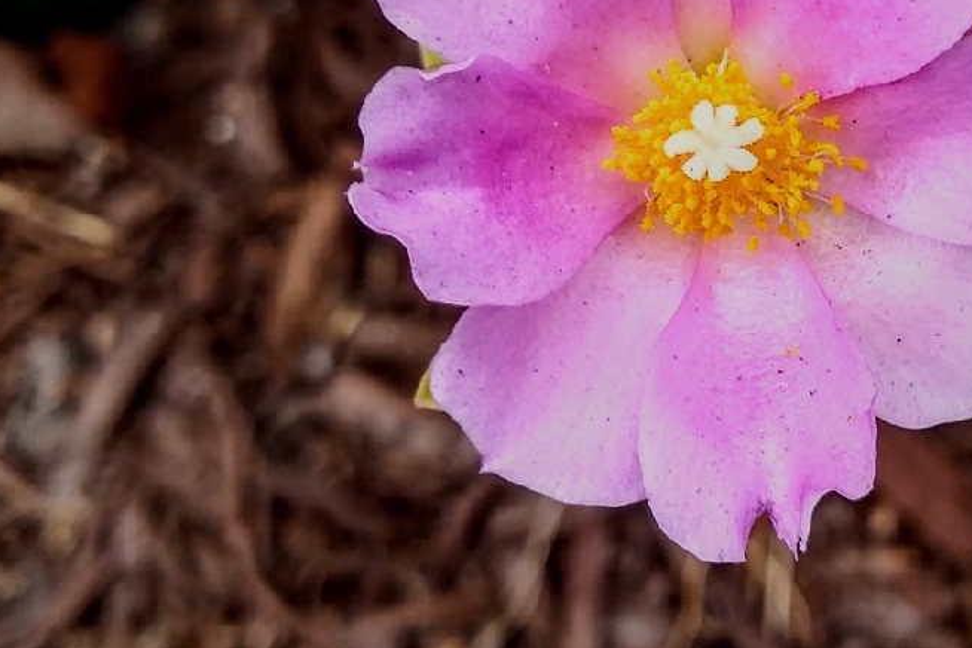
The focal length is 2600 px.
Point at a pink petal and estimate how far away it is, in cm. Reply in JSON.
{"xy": [754, 403], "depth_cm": 16.0}
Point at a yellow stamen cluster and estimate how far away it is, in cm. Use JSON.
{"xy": [739, 190], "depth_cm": 16.7}
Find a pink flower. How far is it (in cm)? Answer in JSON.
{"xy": [718, 140], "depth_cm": 16.2}
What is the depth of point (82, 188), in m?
0.265
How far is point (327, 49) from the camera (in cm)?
26.9
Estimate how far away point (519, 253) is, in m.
0.159
